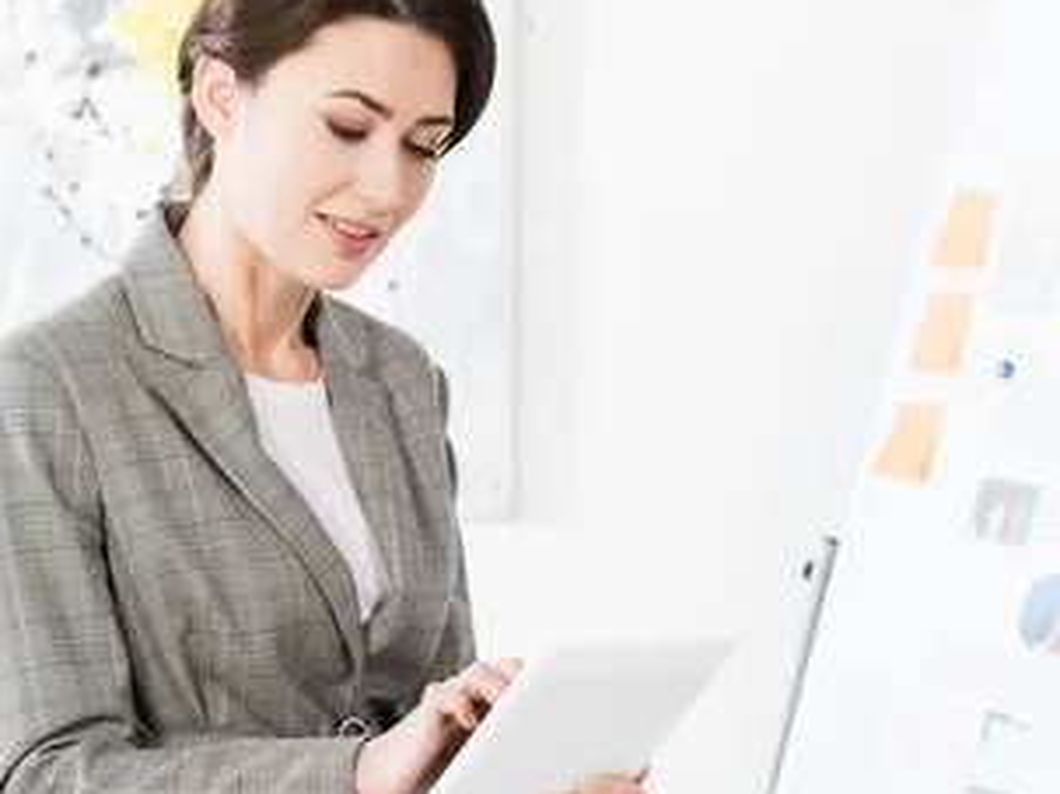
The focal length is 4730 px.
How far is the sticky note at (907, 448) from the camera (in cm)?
393.7
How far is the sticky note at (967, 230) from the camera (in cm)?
394.6
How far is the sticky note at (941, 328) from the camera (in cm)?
393.7
